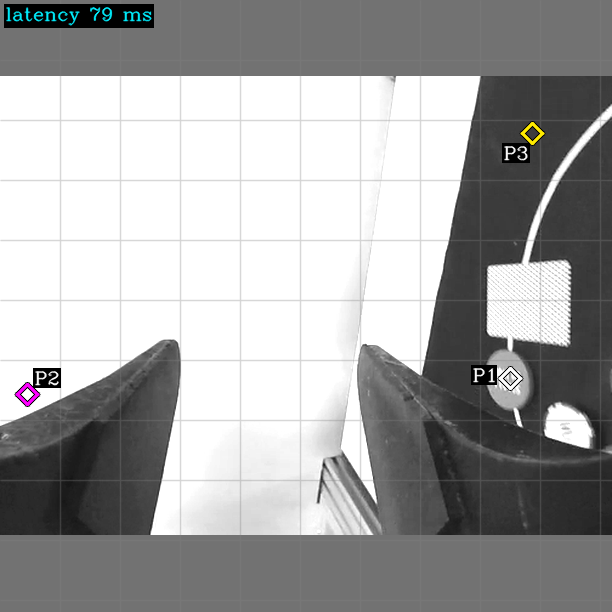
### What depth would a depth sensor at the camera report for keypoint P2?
~61.6 centimeters

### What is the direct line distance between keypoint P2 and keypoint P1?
~58.3 centimeters

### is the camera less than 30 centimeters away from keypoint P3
No

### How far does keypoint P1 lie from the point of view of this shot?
~41.5 centimeters

